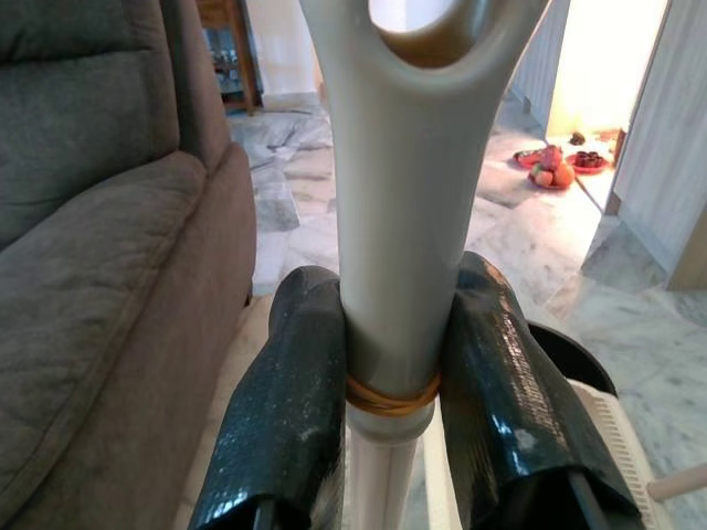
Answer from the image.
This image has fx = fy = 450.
(1) What's the camera's distance to the broom handle at (x=391, y=277)?
Solution: That's 2.8 inches.
(2) What's the camera's distance to the spot at (x=231, y=187)?
Solution: That's 38.5 inches.
(3) What's the camera's distance to the spot at (x=589, y=288)?
Solution: That's 49.3 inches.
(4) What's the camera's distance to the spot at (x=430, y=359)?
Solution: That's 3.3 inches.
(5) What's the camera's distance to the spot at (x=365, y=325)?
Solution: That's 3.1 inches.
(6) What's the camera's distance to the spot at (x=481, y=356)?
Solution: That's 2.7 inches.
(7) How far does the camera sit from the spot at (x=60, y=396)?
Solution: Looks like 16.4 inches.
(8) How far does the spot at (x=91, y=511) lie from the point of view of this shot?
Solution: Maybe 17.7 inches.
